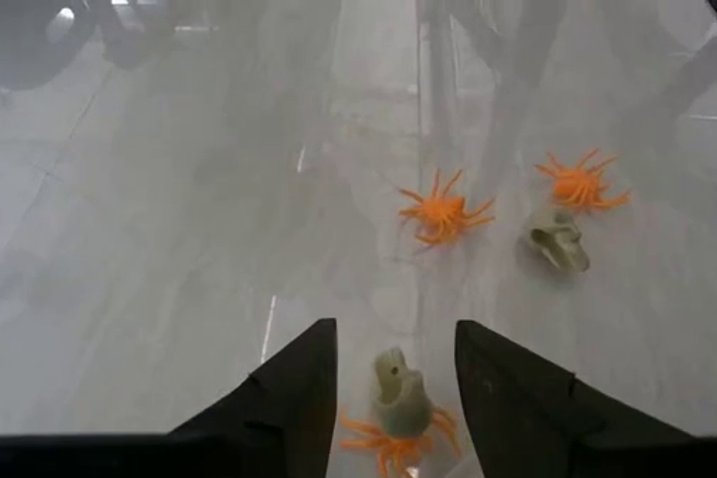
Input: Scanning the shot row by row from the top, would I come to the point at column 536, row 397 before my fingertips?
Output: no
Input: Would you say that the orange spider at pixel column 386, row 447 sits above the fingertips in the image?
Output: no
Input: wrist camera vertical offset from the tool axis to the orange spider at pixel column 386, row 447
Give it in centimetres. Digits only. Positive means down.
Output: +3.3
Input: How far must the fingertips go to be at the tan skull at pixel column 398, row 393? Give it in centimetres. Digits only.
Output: 2.2
